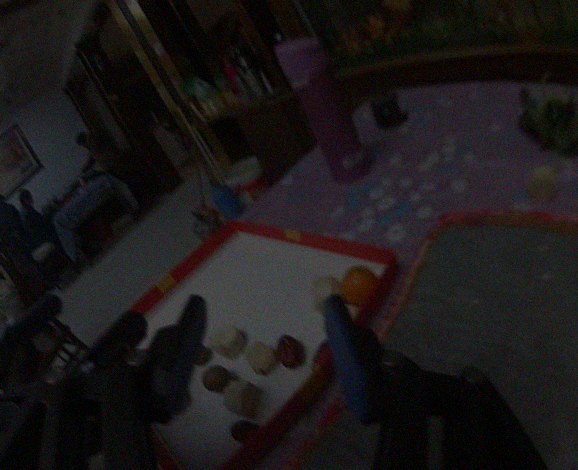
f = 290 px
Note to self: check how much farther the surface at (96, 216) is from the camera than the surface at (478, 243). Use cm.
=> 284.0
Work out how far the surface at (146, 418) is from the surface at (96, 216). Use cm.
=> 384.4
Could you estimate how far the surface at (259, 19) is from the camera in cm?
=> 130.6
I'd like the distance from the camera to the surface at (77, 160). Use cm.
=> 373.8
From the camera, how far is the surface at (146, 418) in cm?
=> 5.8
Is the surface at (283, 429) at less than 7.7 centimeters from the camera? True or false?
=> False.
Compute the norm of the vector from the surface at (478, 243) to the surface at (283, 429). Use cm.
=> 22.7
